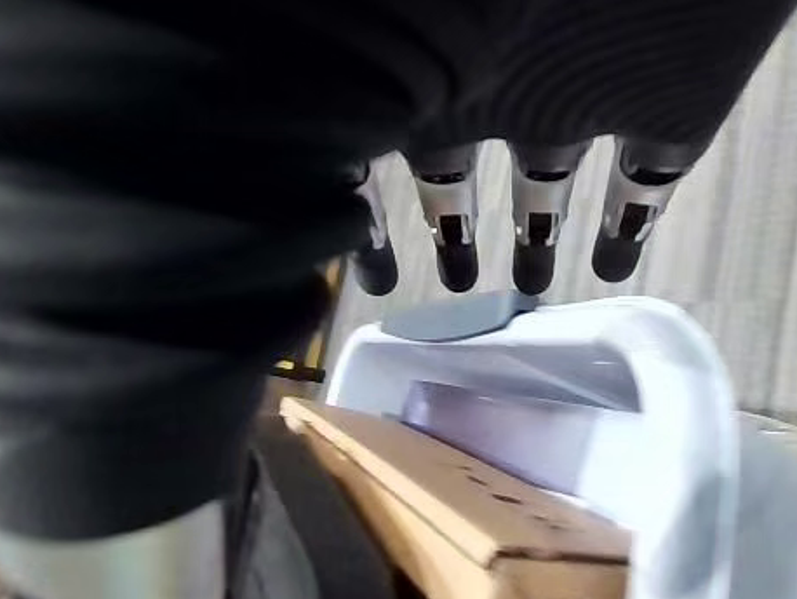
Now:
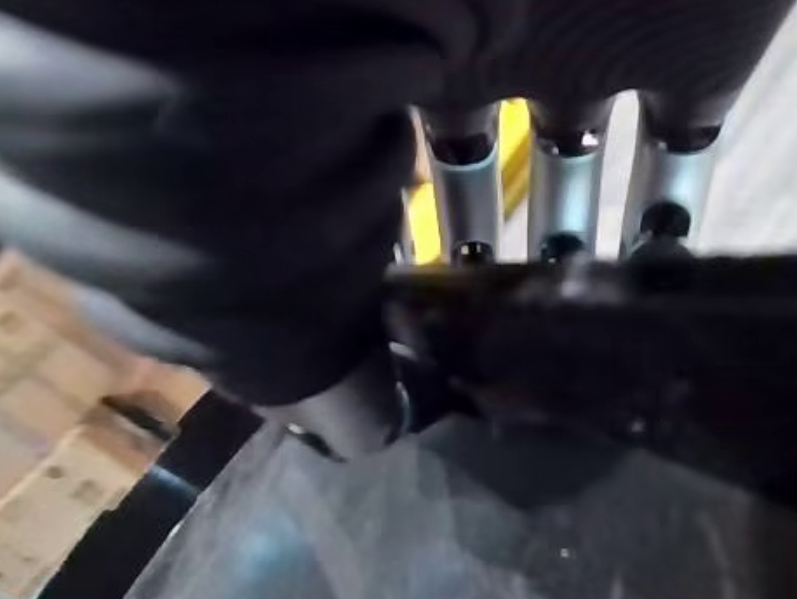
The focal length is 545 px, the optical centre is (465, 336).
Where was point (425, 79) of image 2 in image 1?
on the gripper
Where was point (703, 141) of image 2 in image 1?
on the gripper
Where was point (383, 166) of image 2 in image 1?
on the gripper
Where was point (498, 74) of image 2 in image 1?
on the gripper
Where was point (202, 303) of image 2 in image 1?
on the gripper
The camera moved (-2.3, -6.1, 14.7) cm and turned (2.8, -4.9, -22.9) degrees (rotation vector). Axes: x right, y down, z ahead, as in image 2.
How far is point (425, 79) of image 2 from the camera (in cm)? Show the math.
Same point in image 1: it moves with the camera, so can't triangulate
Estimated depth ≈ 7.2 cm
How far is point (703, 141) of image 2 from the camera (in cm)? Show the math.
Same point in image 1: it moves with the camera, so can't triangulate
Estimated depth ≈ 12.8 cm
